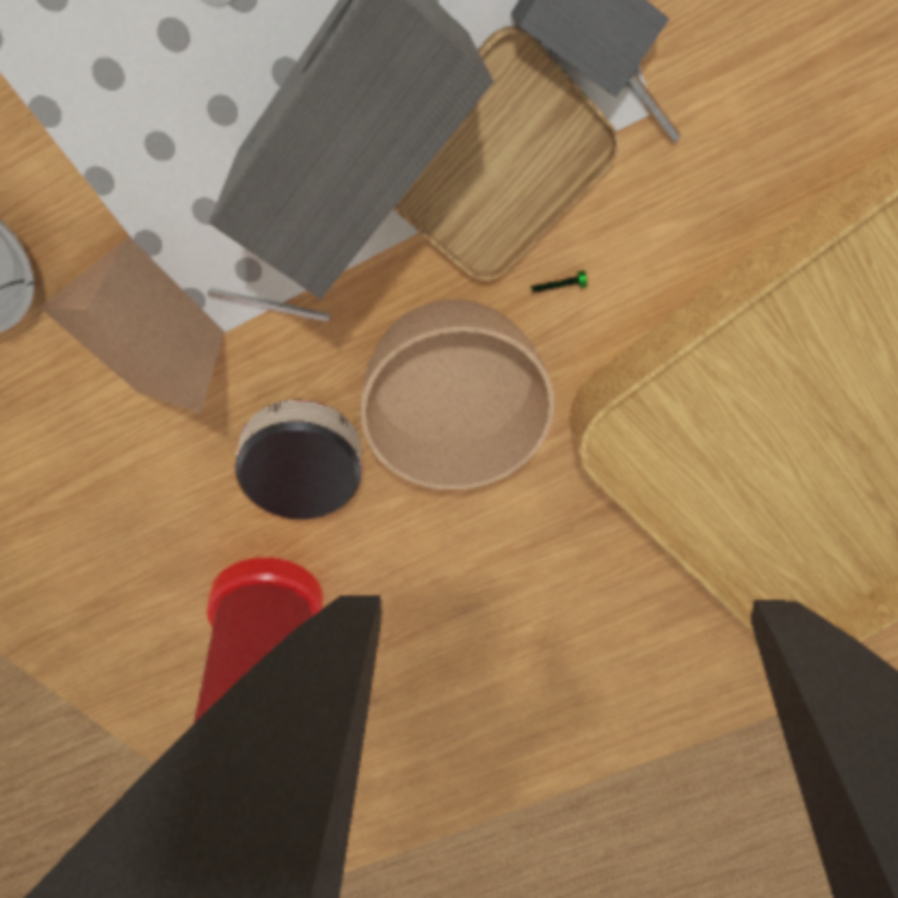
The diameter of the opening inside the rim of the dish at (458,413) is 11.8 cm.
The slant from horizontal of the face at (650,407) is 0°.
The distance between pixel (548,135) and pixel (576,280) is 9.2 cm.
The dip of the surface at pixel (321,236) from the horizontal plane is 0°.
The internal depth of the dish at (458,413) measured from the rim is 4.3 cm.
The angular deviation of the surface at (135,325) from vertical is 0°.
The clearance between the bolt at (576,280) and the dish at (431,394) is 2.2 cm.
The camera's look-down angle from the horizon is 54°.
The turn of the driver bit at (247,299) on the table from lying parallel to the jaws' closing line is 17°.
